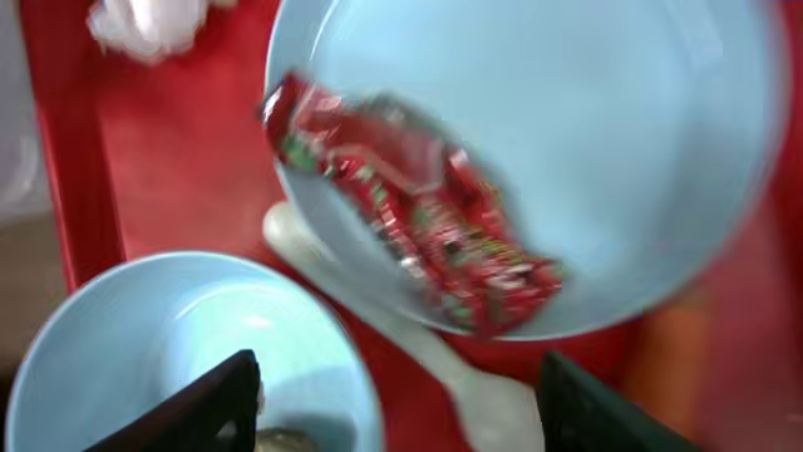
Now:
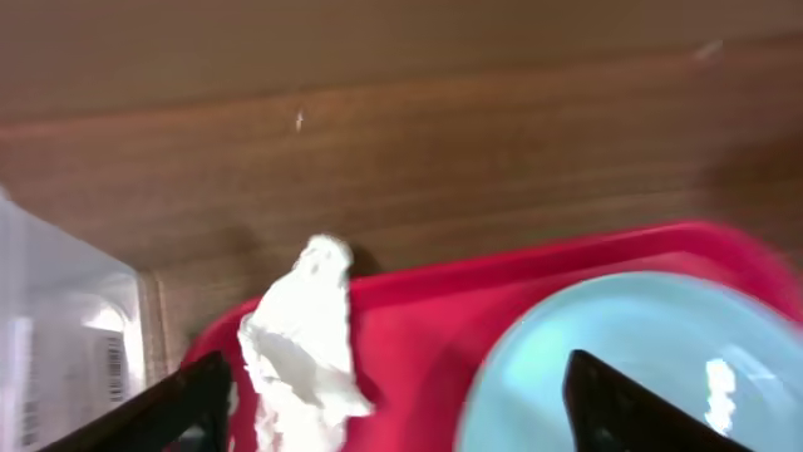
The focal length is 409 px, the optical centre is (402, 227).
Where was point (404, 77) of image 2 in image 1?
out of view
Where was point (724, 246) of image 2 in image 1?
out of view
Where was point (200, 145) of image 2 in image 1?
out of view
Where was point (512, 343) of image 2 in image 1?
out of view
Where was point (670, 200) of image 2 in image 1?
out of view
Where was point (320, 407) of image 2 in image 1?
out of view
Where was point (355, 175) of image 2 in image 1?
out of view
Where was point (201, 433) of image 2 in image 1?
on the gripper
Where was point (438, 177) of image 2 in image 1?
out of view
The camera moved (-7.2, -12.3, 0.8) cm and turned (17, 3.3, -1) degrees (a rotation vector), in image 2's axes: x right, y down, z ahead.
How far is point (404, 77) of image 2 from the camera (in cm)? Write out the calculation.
Same point in image 1: out of view, so can't triangulate
Depth ≈ 25.9 cm
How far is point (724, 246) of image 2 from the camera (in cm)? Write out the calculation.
Same point in image 1: out of view, so can't triangulate
Depth ≈ 21.4 cm
